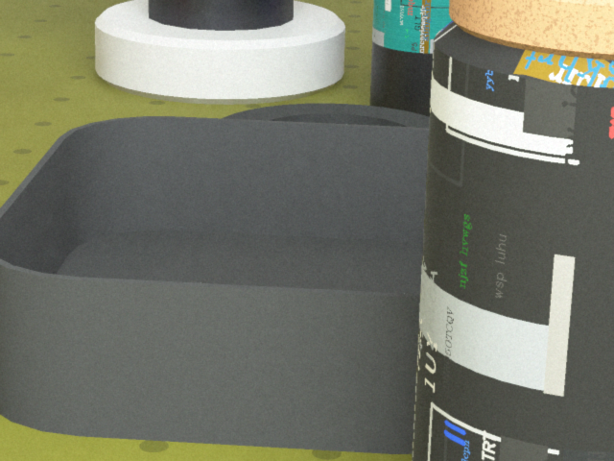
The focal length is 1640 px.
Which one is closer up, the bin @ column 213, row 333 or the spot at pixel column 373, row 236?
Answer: The bin @ column 213, row 333, I think.
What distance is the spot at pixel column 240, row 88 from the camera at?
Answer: I'd say 88 centimeters.
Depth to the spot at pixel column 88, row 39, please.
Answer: I'd estimate 103 centimeters.
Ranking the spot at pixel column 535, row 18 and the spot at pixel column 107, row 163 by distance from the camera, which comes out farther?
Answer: Probably the spot at pixel column 107, row 163.
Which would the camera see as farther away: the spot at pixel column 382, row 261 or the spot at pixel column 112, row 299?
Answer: The spot at pixel column 382, row 261 is more distant.
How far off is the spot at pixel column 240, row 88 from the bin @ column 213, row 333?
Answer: 41 centimeters or so.
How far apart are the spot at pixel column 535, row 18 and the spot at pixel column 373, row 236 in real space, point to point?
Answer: About 30 centimeters apart.
